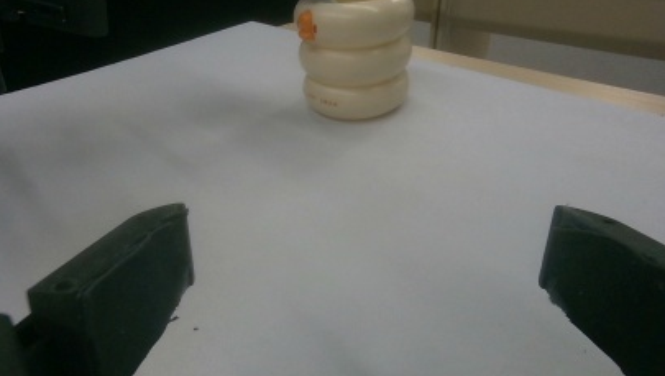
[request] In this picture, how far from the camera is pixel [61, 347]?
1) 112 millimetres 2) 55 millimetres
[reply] 2
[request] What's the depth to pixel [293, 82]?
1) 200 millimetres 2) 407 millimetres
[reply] 2
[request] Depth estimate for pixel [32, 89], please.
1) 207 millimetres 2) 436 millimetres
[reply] 2
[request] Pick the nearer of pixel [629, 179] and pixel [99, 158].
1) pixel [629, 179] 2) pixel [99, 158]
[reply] 1
